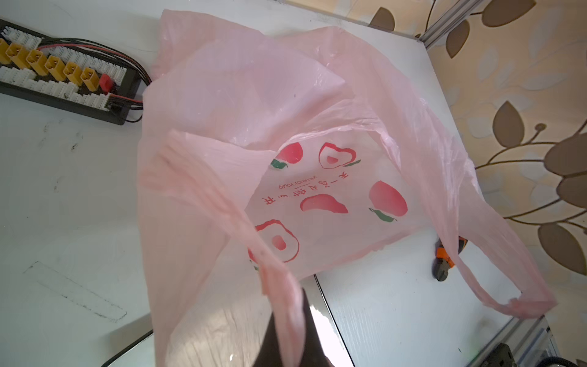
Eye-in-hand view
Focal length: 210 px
[request] Depth difference? the spot at pixel (x=444, y=334) vs. the connector board at (x=63, y=72). Round it. Say it as you would aloud.
[reply] six inches
[request] What's the distance to the spot at pixel (x=487, y=334) from the camera position? Round it. Say it as you would aloud.
[reply] sixteen inches
[request] Could you estimate how far the spot at pixel (x=490, y=40) is from the camera? Round it. Say it as you would aloud.
[reply] twenty-one inches
[request] depth check: the spot at pixel (x=329, y=325) beyond the spot at pixel (x=131, y=282)?
[reply] yep
[request] From the camera's point of view, which is nearer: the spot at pixel (x=450, y=96) or the spot at pixel (x=330, y=270)?
[reply] the spot at pixel (x=330, y=270)
[request] I'm wondering how far the spot at pixel (x=131, y=282) is from the connector board at (x=63, y=72). Round it. Say it as you would aloud.
[reply] eight inches
